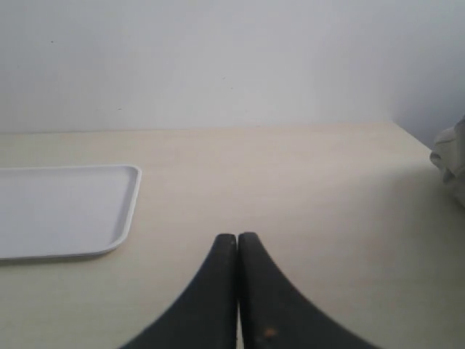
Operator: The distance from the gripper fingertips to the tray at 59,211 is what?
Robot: Roughly 0.402 meters.
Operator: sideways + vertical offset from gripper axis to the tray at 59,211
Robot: Left by 0.216 meters and down by 0.145 meters.
